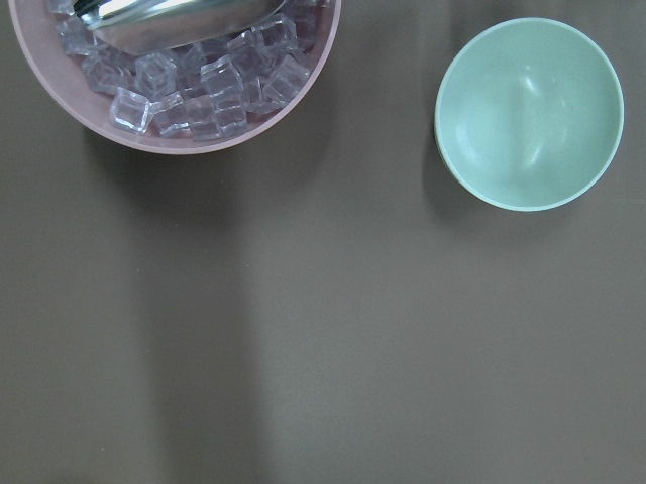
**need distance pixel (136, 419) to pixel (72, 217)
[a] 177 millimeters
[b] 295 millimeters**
[a] 177 millimeters

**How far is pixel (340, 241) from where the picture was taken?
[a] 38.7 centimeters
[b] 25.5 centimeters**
[a] 38.7 centimeters

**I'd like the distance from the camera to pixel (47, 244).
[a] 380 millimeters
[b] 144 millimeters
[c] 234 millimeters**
[a] 380 millimeters

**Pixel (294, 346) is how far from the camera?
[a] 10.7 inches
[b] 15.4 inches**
[b] 15.4 inches

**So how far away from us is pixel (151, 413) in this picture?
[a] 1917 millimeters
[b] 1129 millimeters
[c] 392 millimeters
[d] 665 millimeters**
[c] 392 millimeters

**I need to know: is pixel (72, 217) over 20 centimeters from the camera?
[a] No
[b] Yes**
[b] Yes

